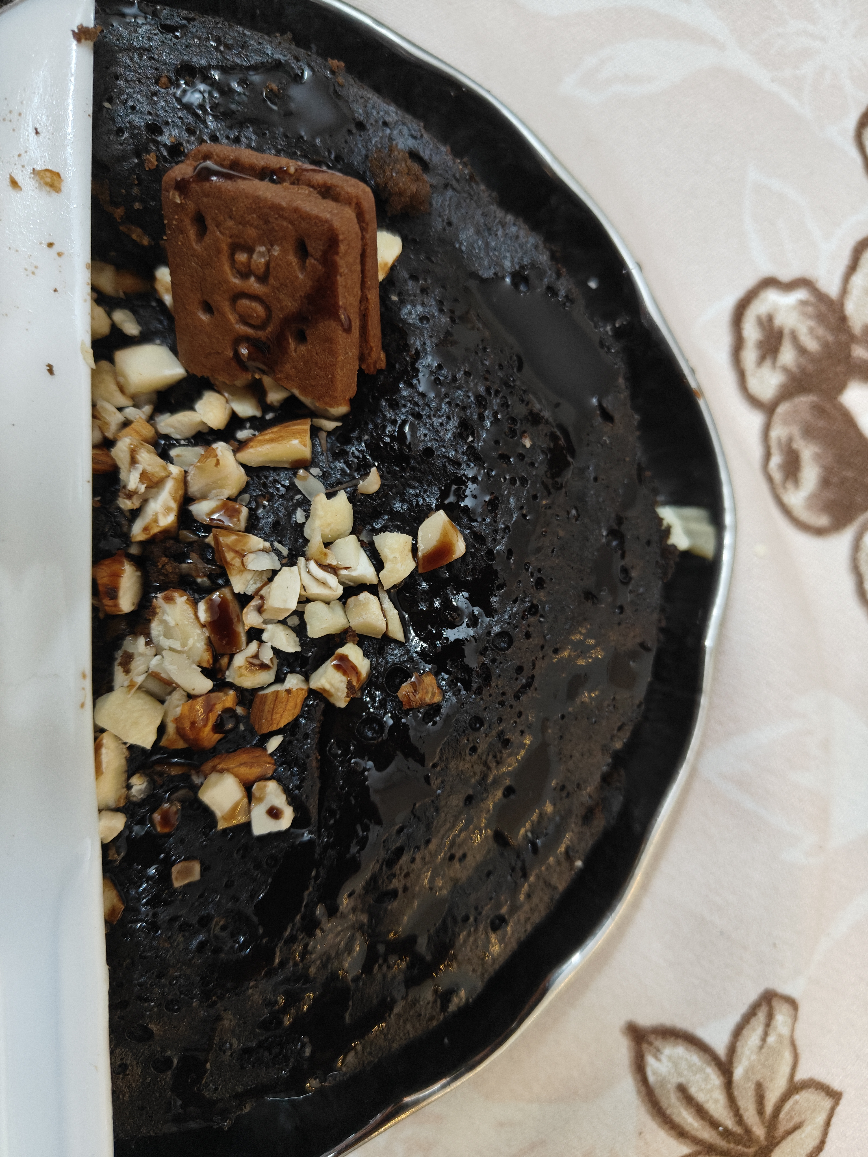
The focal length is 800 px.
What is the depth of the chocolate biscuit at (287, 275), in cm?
14.0
